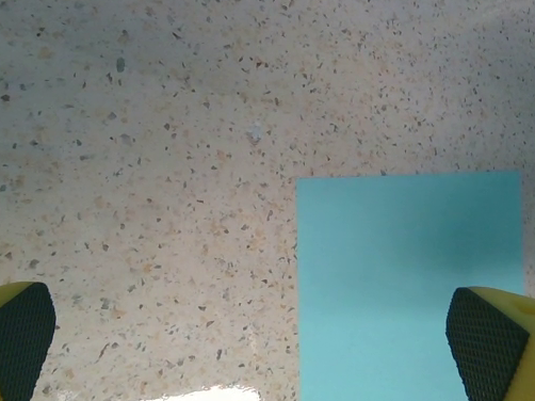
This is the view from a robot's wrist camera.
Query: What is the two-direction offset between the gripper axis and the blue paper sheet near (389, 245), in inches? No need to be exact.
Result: 3 in to the right, then 3 in down
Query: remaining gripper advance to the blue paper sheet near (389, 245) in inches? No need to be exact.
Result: 4 in
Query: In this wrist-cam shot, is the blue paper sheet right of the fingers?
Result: yes
